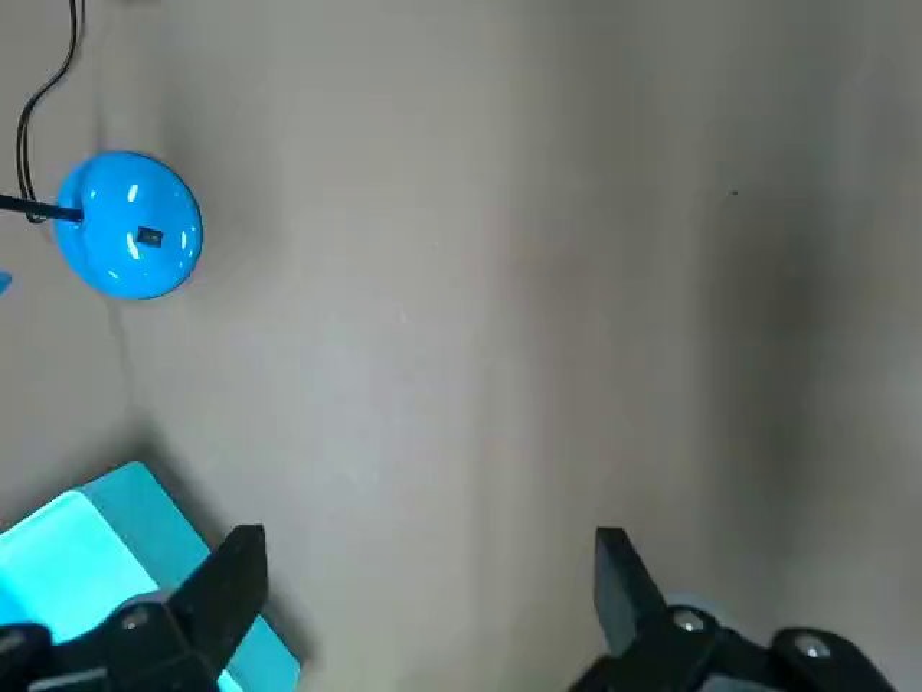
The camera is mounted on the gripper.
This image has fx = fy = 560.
Does the screw seen at (808, 642) lie closer than 7 cm to the tips of the claw? True or false?

False.

